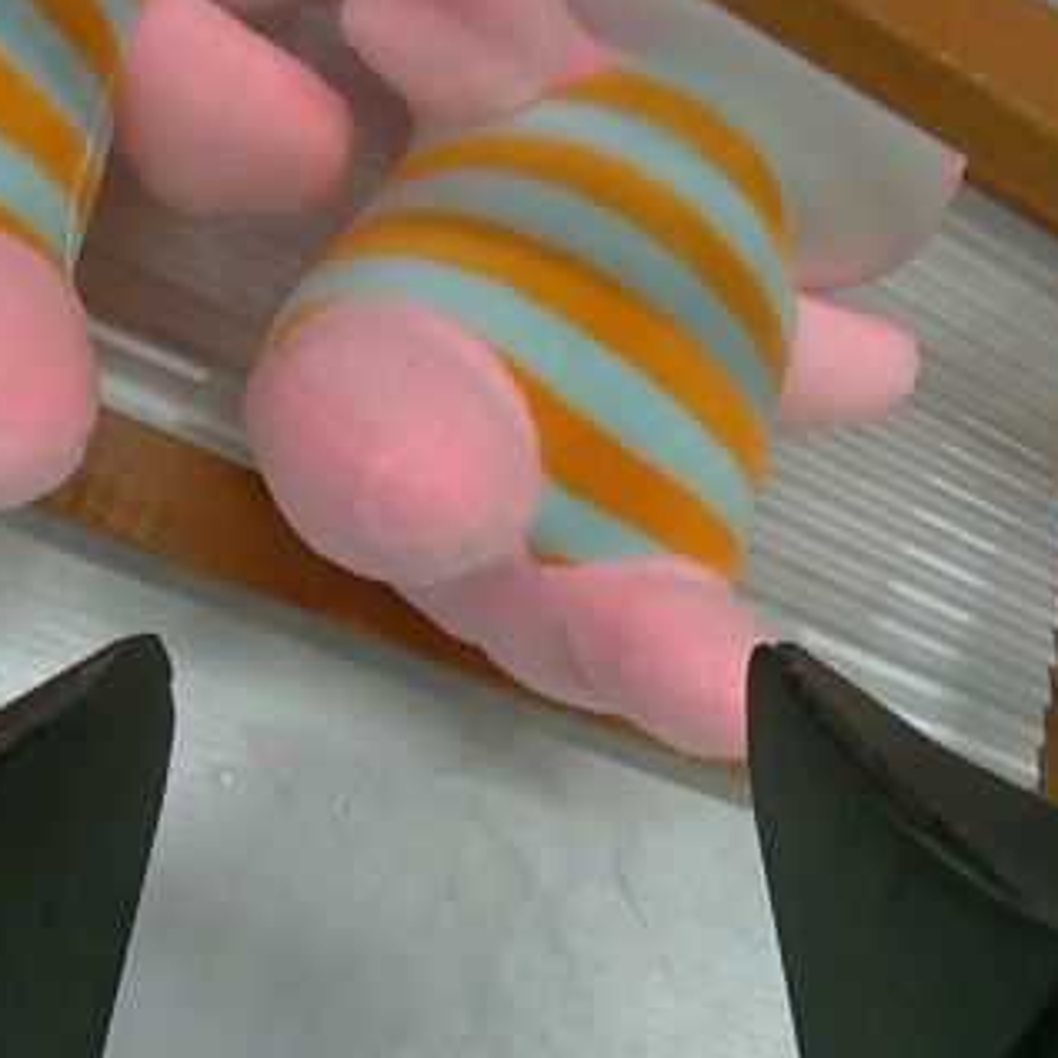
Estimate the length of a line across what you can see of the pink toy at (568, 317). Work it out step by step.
Physical span ≈ 9.3 cm
Endpoints: (431, 615), (689, 58)
Apparent span = √((689 - 431)² + (615 - 58)²) = 614 px
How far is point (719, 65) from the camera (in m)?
0.198
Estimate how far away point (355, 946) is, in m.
0.244
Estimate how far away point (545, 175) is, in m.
0.186
